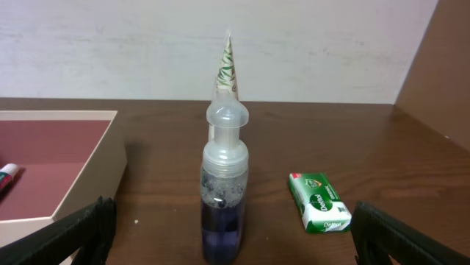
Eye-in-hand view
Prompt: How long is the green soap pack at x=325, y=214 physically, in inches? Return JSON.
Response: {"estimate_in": 3.3}

